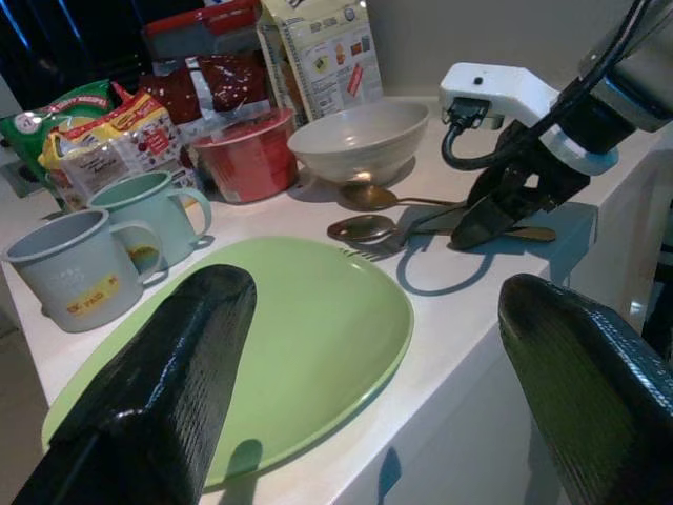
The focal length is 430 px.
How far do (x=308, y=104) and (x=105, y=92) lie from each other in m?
0.263

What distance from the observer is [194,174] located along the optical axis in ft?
1.792

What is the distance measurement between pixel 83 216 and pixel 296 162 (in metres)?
0.241

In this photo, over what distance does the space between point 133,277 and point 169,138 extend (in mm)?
219

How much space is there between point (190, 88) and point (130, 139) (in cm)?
10.1

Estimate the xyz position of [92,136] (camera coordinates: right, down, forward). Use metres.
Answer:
(-0.281, -0.128, 0.478)

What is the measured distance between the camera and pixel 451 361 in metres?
0.246

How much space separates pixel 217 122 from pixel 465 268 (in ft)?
1.296

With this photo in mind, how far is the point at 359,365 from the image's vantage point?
0.249 meters

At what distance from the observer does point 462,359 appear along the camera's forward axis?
246mm

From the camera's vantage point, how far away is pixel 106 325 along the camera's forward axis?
1.153ft

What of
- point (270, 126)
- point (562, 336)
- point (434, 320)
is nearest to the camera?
point (562, 336)

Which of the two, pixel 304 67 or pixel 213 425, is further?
pixel 304 67

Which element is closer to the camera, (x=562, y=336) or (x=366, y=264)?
(x=562, y=336)

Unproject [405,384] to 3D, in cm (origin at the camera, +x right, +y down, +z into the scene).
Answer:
(3.6, 7.5, 23.8)

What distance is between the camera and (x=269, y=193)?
0.510 meters

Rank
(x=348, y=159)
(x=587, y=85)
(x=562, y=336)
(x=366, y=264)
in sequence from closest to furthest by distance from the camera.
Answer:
(x=562, y=336), (x=587, y=85), (x=366, y=264), (x=348, y=159)

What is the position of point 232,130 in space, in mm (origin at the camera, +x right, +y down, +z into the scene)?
(-128, -141, 505)

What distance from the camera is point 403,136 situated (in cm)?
41.0

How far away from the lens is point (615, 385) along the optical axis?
6.2 cm

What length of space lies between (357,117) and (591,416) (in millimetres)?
501

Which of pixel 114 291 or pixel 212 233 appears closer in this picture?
pixel 114 291

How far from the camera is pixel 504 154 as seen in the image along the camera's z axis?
25.3cm
